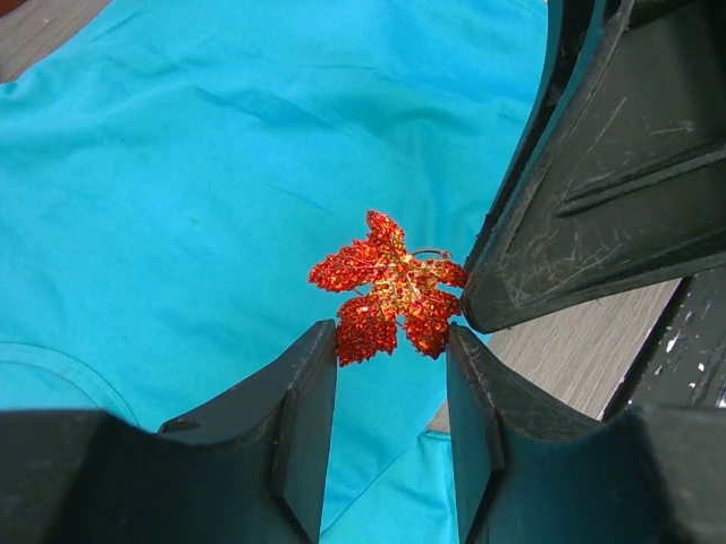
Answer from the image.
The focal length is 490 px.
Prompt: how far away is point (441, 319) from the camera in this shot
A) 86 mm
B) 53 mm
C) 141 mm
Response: C

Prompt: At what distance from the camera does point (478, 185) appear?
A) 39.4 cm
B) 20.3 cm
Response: A

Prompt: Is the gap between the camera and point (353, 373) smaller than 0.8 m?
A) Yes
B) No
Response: A

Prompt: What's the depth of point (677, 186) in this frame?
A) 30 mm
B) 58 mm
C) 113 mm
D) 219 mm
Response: C

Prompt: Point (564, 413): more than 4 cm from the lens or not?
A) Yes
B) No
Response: A

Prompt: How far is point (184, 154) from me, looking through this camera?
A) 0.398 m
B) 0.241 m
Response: A

